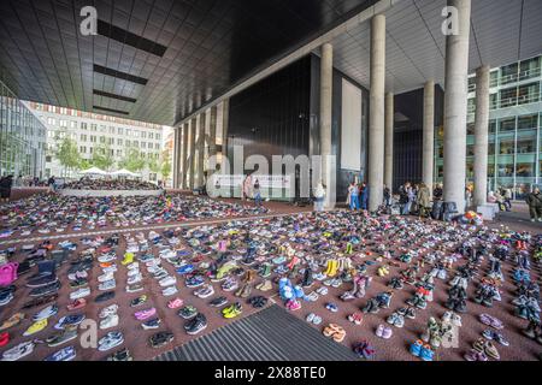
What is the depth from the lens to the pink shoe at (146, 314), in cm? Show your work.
Edge pixels: (134, 317), (156, 311)
True size across the line of sight ≈ 25.4 cm
Apparent size = √((156 − 134)² + (317 − 311)²) = 23 px
Focal length ≈ 220 px
Distance = focal length × true size ÷ apparent size = 220 × 25.4 ÷ 23 = 243.0 cm
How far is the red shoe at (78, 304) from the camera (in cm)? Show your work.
Edge pixels: (67, 307), (86, 301)
True size across the line of sight ≈ 24.3 cm
Apparent size = √((86 − 67)² + (307 − 301)²) = 20 px
Distance = focal length × true size ÷ apparent size = 220 × 24.3 ÷ 20 = 267.3 cm
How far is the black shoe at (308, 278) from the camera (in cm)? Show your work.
Edge pixels: (310, 267), (305, 286)
True size across the line of sight ≈ 30.6 cm
Apparent size = √((310 − 305)² + (286 − 267)²) = 20 px
Distance = focal length × true size ÷ apparent size = 220 × 30.6 ÷ 20 = 336.6 cm
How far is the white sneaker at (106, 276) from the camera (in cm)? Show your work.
Edge pixels: (97, 279), (113, 275)
True size across the line of sight ≈ 25.5 cm
Apparent size = √((113 − 97)² + (279 − 275)²) = 16 px
Distance = focal length × true size ÷ apparent size = 220 × 25.5 ÷ 16 = 350.6 cm
